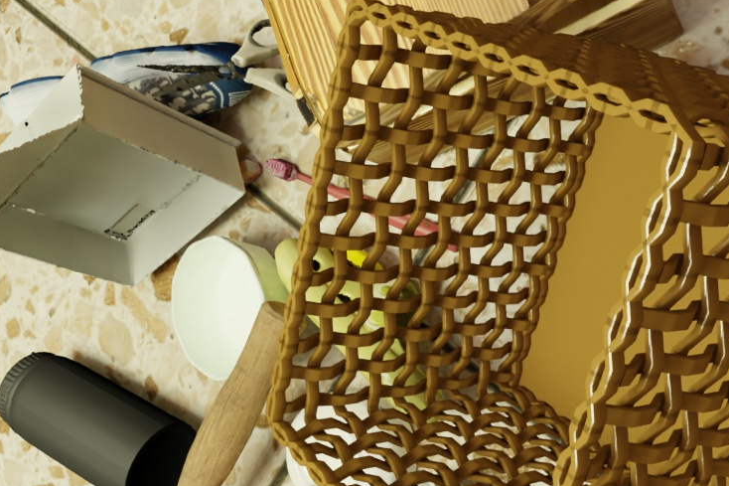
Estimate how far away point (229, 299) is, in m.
0.72
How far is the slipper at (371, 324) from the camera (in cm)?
67.9
